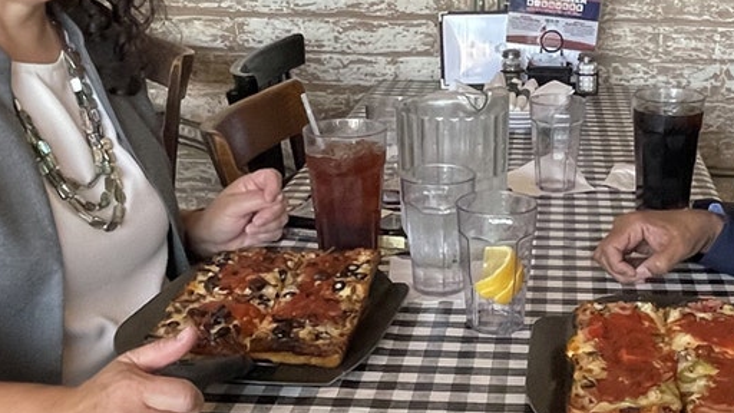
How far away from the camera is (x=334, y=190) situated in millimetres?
1474

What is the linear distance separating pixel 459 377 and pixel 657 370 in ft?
0.72

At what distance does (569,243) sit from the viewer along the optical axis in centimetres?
158

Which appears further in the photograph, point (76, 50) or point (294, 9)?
point (294, 9)

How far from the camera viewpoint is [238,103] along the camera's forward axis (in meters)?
2.06

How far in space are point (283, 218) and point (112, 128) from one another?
288 mm

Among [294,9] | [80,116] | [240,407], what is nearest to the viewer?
[240,407]

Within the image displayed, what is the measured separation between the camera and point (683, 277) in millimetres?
1403

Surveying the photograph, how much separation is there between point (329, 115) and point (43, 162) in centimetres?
183

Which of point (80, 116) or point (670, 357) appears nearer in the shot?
point (670, 357)

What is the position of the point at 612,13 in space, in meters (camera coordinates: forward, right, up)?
(2.94, 0.73, 0.58)

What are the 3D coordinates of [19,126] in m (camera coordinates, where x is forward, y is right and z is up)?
(1.35, -0.43, 0.10)

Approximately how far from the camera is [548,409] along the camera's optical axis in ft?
3.32

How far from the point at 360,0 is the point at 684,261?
187 centimetres

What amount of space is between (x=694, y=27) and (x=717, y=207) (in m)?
1.59

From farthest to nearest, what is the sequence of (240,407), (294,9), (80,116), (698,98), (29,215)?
(294,9) > (698,98) > (80,116) > (29,215) > (240,407)

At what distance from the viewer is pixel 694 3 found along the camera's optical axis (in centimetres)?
289

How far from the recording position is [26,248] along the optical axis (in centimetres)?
127

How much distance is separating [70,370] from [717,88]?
222 centimetres

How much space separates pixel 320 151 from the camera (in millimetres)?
1502

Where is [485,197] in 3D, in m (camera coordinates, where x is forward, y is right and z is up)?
(1.42, 0.17, 0.01)

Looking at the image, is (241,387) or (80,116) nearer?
(241,387)

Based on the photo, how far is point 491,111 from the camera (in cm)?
179
